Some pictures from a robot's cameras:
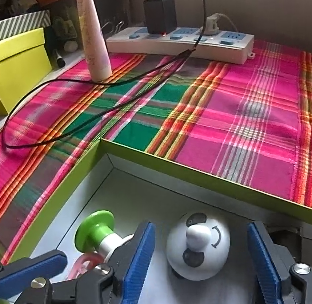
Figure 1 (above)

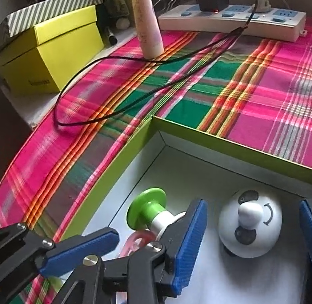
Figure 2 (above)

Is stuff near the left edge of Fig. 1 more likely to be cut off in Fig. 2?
no

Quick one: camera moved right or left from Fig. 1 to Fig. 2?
left

